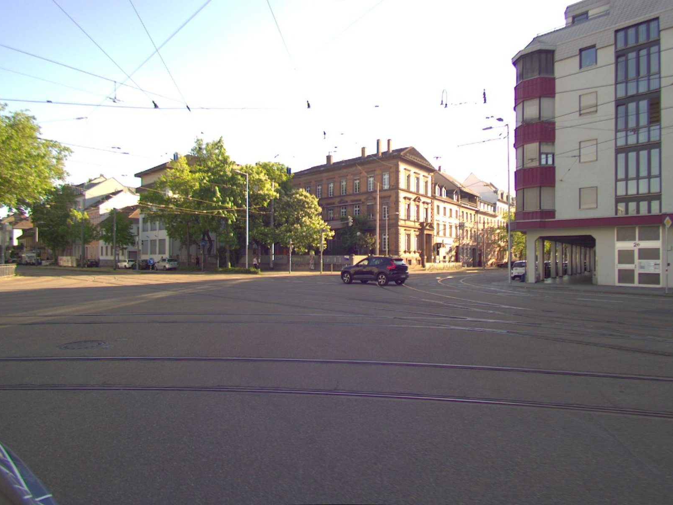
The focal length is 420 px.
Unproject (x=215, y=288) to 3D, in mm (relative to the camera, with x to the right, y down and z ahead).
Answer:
(-5617, 1644, 19627)

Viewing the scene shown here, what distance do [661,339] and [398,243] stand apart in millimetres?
50258

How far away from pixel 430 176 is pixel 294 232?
29.1 m

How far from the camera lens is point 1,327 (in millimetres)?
8676

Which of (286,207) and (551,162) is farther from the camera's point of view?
(286,207)

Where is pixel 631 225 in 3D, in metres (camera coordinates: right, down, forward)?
(16.58, -1.46, 23.32)

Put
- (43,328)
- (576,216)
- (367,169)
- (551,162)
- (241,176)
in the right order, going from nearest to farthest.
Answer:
(43,328) → (576,216) → (551,162) → (241,176) → (367,169)

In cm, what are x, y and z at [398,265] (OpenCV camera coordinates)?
(338, 68, 2269)

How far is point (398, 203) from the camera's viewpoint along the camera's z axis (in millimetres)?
57630

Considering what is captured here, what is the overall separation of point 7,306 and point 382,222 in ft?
163

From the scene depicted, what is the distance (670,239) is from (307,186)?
179 feet

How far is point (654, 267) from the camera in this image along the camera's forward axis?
22.6 meters

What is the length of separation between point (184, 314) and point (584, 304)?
1191 centimetres

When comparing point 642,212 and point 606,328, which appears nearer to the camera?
point 606,328

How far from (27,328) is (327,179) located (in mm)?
60022

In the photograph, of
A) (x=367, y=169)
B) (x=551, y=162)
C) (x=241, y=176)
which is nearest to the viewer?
(x=551, y=162)

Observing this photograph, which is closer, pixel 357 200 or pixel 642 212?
pixel 642 212

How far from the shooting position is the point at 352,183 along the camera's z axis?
208ft

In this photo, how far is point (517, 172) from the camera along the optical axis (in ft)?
89.8

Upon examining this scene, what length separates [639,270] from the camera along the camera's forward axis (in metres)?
23.1

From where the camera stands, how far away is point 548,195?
85.6ft

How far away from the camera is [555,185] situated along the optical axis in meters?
26.1

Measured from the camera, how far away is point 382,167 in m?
59.3
